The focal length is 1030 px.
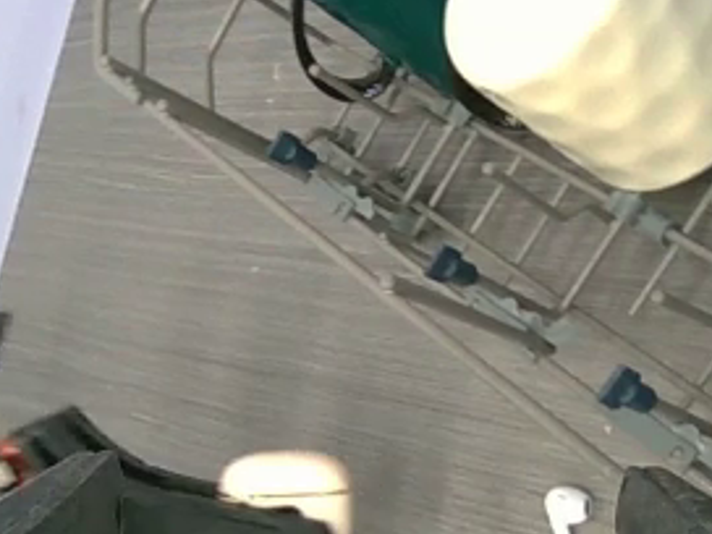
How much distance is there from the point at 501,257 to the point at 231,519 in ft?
0.514

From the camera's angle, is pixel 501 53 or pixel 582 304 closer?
pixel 501 53

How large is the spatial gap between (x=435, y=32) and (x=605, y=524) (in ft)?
0.682

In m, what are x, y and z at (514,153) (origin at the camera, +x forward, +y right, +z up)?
(0.461, 0.070, 0.050)

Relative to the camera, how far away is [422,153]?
0.498 meters

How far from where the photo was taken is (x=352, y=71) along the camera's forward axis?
0.567 m

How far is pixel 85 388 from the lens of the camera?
25.60 inches

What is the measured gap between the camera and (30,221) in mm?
743

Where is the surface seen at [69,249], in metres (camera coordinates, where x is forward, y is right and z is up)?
(0.701, -0.193, 0.010)

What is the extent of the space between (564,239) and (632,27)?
139 mm

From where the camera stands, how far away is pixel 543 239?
1.483 feet

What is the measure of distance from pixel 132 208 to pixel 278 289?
0.155 m

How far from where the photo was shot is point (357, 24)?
42.3 centimetres

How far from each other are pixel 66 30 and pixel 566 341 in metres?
0.495

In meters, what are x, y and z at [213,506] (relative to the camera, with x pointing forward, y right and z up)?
(0.384, -0.054, -0.091)

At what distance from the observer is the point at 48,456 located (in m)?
0.369

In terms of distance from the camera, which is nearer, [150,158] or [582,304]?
[582,304]

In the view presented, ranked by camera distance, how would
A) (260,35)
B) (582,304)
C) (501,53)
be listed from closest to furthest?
1. (501,53)
2. (582,304)
3. (260,35)

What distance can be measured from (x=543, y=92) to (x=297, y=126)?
266mm

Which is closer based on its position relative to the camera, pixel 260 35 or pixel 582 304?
pixel 582 304

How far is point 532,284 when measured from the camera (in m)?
0.430

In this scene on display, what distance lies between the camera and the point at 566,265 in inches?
17.48

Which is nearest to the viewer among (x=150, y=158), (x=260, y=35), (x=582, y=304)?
(x=582, y=304)
